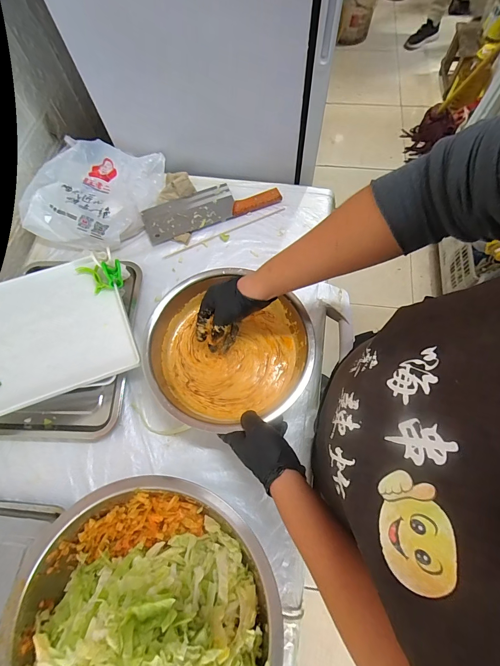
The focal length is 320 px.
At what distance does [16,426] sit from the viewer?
1.961 feet

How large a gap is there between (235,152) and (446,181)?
620mm

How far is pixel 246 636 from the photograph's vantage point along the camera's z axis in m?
0.390

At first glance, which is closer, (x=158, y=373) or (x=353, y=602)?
(x=353, y=602)

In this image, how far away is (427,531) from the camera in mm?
199

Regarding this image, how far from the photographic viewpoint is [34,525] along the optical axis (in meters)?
0.514

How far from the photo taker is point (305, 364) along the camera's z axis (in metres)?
0.532

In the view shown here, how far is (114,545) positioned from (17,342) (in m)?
0.393

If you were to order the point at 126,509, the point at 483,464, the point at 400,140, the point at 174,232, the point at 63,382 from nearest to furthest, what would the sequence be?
1. the point at 483,464
2. the point at 126,509
3. the point at 63,382
4. the point at 174,232
5. the point at 400,140

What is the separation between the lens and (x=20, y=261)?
856 millimetres

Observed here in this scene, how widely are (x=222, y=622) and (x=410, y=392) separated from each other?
1.258ft

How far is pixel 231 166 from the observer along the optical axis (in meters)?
0.832

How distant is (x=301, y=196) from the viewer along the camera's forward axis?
2.475 ft

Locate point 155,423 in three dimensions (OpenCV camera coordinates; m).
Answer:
(-0.169, 0.161, 0.575)

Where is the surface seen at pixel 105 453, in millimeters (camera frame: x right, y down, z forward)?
(-255, 211, 567)

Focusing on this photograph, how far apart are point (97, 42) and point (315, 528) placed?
3.021 feet

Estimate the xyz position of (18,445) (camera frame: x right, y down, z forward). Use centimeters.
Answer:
(-43.0, 20.9, 59.9)

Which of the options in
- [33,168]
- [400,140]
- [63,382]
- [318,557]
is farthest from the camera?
[400,140]

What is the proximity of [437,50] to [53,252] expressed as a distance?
2.530 m

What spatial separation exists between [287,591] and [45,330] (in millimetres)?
595

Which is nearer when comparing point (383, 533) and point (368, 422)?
point (383, 533)

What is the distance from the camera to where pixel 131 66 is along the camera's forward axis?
681 millimetres
